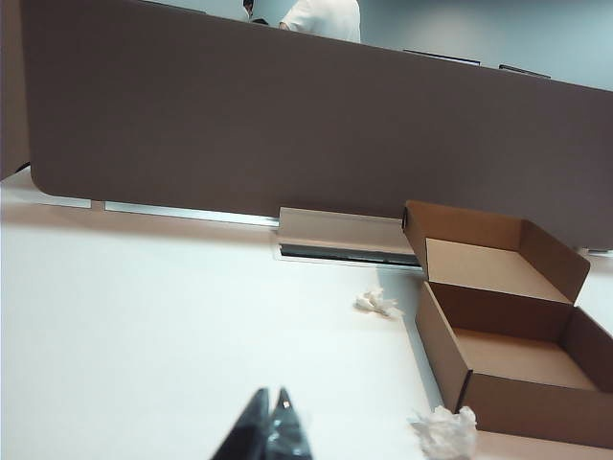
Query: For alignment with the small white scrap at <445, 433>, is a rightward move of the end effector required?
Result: yes
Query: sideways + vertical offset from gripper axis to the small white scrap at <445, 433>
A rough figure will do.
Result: right: 5 in; down: 10 in
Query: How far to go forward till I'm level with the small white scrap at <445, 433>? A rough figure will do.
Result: 7 in
